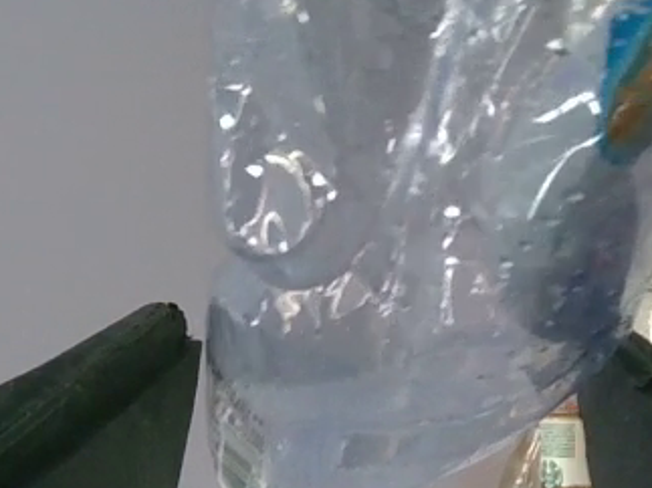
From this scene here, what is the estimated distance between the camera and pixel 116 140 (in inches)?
27.67

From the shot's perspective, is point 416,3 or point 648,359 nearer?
point 416,3

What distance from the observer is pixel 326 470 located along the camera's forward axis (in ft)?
0.437

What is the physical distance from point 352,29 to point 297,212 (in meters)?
0.024

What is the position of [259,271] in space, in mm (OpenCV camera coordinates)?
(-8, 3, 108)

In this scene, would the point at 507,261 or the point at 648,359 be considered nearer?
the point at 507,261

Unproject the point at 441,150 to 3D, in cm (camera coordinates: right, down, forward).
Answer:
(1.2, -0.9, 8.7)

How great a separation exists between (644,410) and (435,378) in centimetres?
2.5

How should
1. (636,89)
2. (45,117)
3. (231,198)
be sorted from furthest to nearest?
(45,117), (231,198), (636,89)

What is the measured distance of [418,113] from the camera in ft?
0.281

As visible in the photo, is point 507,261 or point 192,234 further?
point 192,234

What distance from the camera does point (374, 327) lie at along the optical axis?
104 mm

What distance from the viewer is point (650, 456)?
0.313ft

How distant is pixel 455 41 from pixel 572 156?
0.61 inches

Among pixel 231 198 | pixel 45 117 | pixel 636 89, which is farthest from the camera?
pixel 45 117

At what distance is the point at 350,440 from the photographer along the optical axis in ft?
0.402

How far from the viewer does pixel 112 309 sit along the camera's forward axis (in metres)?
0.710

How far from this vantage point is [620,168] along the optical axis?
82 millimetres

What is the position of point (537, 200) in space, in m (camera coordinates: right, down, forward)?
(0.021, -0.004, 0.085)

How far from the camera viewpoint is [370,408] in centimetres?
11.5

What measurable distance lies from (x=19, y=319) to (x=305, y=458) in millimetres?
614

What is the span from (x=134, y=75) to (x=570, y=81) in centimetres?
65.9

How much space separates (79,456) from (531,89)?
0.207 feet
